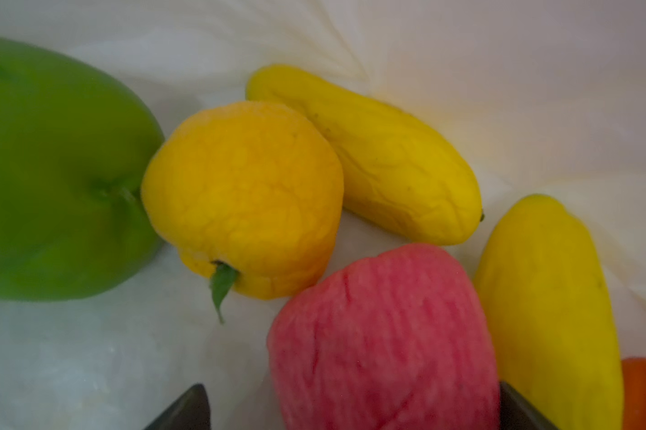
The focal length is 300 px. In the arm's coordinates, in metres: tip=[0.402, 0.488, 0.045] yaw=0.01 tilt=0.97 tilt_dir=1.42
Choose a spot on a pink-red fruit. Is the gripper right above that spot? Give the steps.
Pink-red fruit: at (384, 352)
Spot straight below the gripper: (345, 401)
Gap right in the image ≈ 0.001 m
Gap up in the image ≈ 0.010 m
Image right, in the arm's axes = (cos(yaw), sin(yaw)) = (cos(0.01), sin(0.01)) = (1.000, 0.010)
Image up, in the arm's axes = (-sin(yaw), cos(yaw)) = (-0.010, 1.000)
Move = gap right × image right + gap up × image up = 0.001 × (1.000, 0.010) + 0.010 × (-0.010, 1.000) = (0.001, 0.010) m
Target = tip + move = (0.402, 0.488) + (0.001, 0.010) = (0.403, 0.498) m
Distance to move = √(0.001² + 0.010²) = 0.010 m
Lined up (within 0.02 m)? 0.010 < 0.02, so yes
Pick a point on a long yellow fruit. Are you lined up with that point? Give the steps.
Long yellow fruit: at (549, 297)
Spot straight below the gripper: (345, 401)
Gap right in the image ≈ 0.070 m
Gap up in the image ≈ 0.030 m
Image right, in the arm's axes = (cos(yaw), sin(yaw)) = (cos(0.01), sin(0.01)) = (1.000, 0.010)
Image up, in the arm's axes = (-sin(yaw), cos(yaw)) = (-0.010, 1.000)
Move = gap right × image right + gap up × image up = 0.070 × (1.000, 0.010) + 0.030 × (-0.010, 1.000) = (0.070, 0.031) m
Target = tip + move = (0.402, 0.488) + (0.070, 0.031) = (0.472, 0.519) m
Distance to move = √(0.070² + 0.031²) = 0.077 m
Lined up (within 0.02 m)? 0.077 ≥ 0.02, so no
